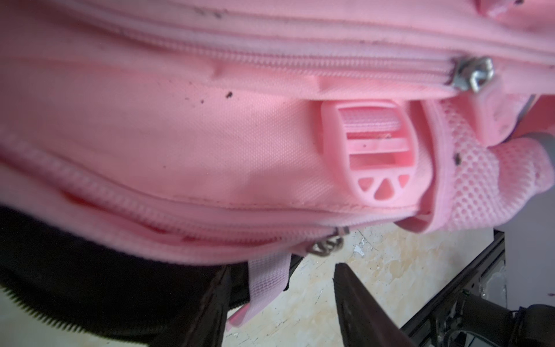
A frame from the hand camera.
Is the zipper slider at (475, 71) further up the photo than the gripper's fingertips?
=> yes
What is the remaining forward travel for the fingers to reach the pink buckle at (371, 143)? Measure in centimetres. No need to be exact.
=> 1 cm
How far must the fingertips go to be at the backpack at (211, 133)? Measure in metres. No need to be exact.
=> 0.07 m
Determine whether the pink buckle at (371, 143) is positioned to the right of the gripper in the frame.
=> yes
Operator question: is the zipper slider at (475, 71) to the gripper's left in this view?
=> no
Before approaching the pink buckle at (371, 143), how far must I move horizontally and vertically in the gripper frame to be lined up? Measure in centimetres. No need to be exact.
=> 4 cm right, then 6 cm up
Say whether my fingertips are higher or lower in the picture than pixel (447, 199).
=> lower
